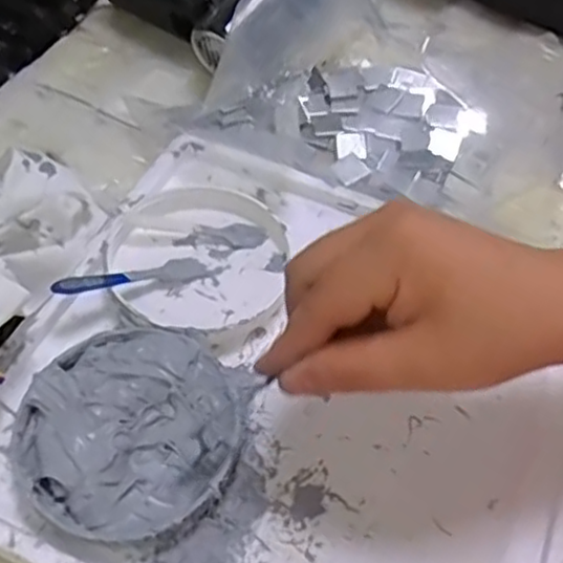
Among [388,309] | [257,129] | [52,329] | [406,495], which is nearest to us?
[388,309]

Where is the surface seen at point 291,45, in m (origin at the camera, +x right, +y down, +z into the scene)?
(0.007, -0.168, 0.513)

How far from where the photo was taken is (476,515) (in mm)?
323

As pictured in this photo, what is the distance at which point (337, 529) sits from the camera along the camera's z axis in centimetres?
32.0

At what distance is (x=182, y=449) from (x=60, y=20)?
34.80 inches

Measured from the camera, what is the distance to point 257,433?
1.129 feet

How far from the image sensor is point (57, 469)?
319 millimetres

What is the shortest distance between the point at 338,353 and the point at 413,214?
0.06 meters

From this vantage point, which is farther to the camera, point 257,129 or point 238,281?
point 257,129

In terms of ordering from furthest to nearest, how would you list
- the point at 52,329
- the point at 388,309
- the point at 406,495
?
1. the point at 52,329
2. the point at 406,495
3. the point at 388,309

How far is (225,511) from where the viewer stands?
32.2 cm

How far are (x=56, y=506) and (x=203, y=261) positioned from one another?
0.15 m

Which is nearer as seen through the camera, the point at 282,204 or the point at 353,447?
the point at 353,447

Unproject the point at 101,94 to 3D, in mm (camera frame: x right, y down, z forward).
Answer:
(-125, -129, 500)

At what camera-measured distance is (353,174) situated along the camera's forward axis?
47.0 centimetres

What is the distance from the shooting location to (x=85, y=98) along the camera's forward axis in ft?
1.64

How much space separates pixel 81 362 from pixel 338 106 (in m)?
0.26

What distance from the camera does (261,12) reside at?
0.42 metres

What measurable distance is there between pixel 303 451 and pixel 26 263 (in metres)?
0.16

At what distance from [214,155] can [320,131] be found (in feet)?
0.28

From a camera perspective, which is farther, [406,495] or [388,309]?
[406,495]

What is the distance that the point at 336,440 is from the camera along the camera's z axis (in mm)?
345

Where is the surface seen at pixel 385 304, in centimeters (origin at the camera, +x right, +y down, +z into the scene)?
(3.8, 0.8, 26.4)
